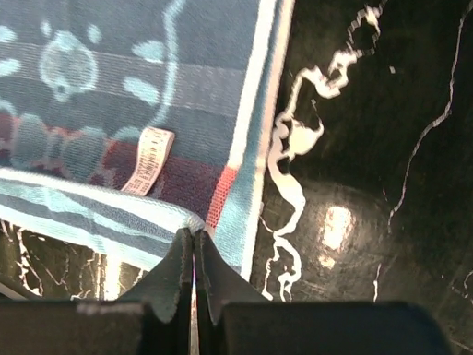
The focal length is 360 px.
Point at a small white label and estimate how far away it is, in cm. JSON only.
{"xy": [156, 141], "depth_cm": 21.0}
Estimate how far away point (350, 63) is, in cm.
16.0
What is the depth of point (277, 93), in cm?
17.9
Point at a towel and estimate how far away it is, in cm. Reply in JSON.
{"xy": [58, 62], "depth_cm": 22.6}
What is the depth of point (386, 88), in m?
0.157
